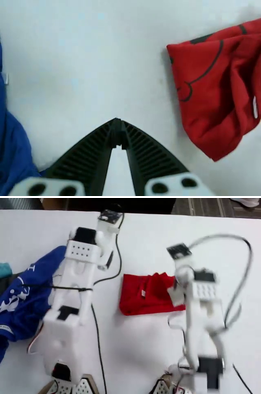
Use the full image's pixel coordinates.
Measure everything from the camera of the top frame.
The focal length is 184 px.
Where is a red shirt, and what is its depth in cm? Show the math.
Location: (215, 94)
Edges: (213, 33), (237, 146)
Size in the image = sqrt((237 - 213)^2 + (146 - 33)^2) = 116 px
Real size: about 12.1 cm
Distance = focal length * real size / size in the image = 184 * 12.1 / 116 = 19.2 cm
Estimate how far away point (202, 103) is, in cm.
20.8
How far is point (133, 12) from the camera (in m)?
0.20
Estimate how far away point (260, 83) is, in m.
0.19
